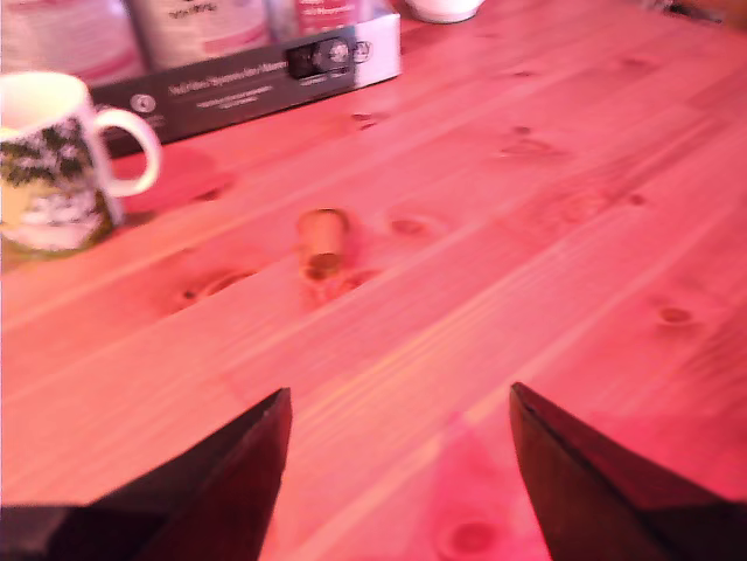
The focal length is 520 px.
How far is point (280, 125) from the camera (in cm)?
42.1
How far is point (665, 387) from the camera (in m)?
0.236
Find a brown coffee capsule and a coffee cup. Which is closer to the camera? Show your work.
Brown coffee capsule: pixel (323, 240), depth: about 31.6 cm
Coffee cup: pixel (53, 164), depth: about 27.2 cm
Depths: 27.2 < 31.6
Closer: coffee cup
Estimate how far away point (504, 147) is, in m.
0.390
